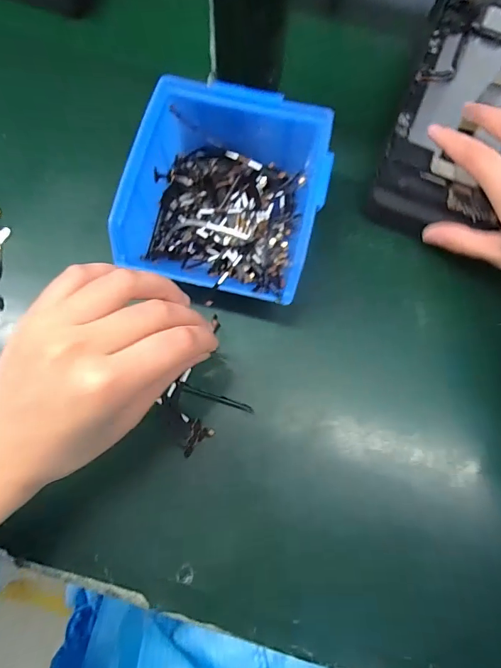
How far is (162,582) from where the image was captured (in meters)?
0.255

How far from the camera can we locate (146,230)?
0.951 feet

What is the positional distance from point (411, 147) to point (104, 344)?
27.6cm

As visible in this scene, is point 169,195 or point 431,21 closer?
point 169,195

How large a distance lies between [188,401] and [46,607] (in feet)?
1.441

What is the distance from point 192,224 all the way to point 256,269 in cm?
6.0

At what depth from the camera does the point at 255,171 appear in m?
0.308

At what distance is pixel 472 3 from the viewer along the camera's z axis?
1.184 ft

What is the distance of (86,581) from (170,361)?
178 mm

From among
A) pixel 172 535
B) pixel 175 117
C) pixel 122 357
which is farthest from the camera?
pixel 175 117

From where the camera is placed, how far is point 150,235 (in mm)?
294

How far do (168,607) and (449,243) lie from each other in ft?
1.027

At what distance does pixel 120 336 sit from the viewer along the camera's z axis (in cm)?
17.3

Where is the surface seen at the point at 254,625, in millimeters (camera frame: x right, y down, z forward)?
(2, 183, 251)

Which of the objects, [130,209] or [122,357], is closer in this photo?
[122,357]

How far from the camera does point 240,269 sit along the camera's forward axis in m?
0.282

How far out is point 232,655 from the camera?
312mm

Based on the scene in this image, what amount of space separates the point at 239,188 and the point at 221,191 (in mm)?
14

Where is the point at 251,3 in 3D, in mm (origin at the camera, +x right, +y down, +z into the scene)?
(1, -190, 230)

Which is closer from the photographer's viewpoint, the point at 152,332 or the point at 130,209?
the point at 152,332

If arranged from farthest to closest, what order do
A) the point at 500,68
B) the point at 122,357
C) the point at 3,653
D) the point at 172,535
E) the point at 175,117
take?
the point at 3,653 > the point at 500,68 > the point at 175,117 > the point at 172,535 > the point at 122,357

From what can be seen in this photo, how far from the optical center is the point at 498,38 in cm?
34.8

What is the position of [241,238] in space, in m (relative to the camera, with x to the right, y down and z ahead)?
(-0.006, -0.069, 0.290)
